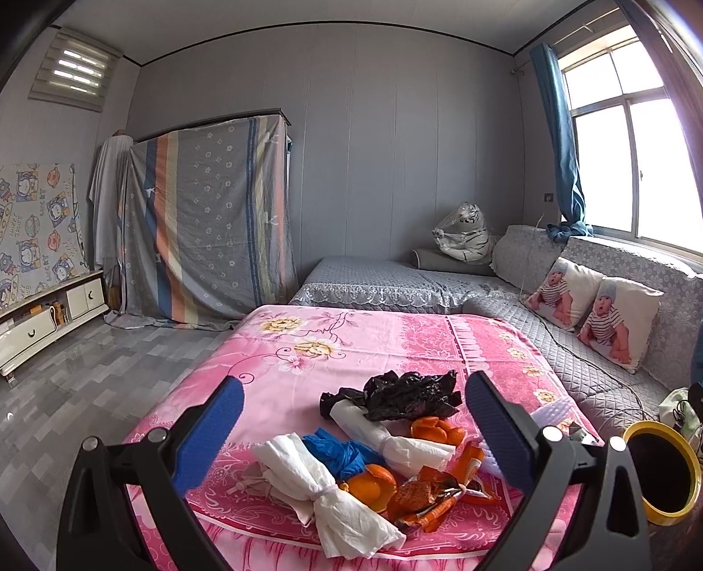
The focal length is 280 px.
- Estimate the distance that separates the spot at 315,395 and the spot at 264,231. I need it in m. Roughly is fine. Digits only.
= 1.7
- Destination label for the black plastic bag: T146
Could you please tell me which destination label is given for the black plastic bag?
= The destination label given for the black plastic bag is T146.
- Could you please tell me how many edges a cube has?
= A cube has twelve edges.
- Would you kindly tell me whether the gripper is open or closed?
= It is open.
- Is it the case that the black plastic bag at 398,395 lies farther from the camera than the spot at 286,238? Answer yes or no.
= No.
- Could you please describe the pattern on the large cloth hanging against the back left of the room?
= It is grey with small white motifs and coloured vertical stripes, including blue and orange.
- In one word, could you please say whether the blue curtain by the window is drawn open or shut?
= Open
